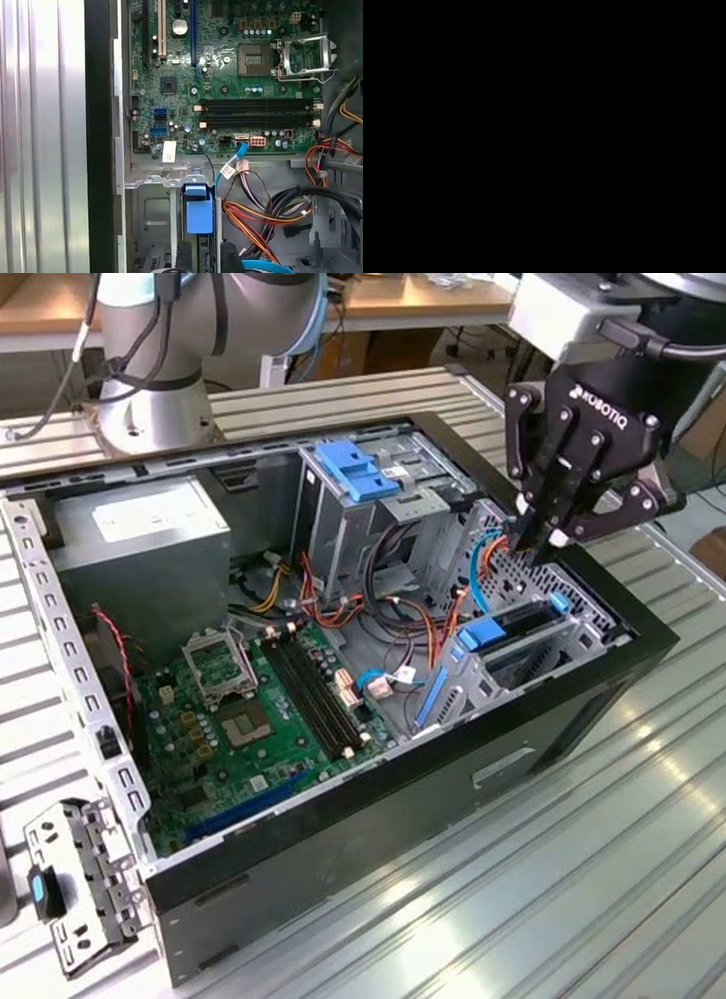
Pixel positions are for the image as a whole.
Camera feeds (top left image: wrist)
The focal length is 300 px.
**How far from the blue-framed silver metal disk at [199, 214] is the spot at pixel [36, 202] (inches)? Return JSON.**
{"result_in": 10.6}

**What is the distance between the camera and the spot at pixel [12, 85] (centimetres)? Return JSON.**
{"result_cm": 40.5}

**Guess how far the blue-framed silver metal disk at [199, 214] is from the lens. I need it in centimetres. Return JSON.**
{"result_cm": 24.0}

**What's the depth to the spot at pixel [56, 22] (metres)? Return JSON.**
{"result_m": 0.404}

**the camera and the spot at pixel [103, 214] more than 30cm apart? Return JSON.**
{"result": false}

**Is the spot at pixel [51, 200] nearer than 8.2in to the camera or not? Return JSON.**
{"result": false}

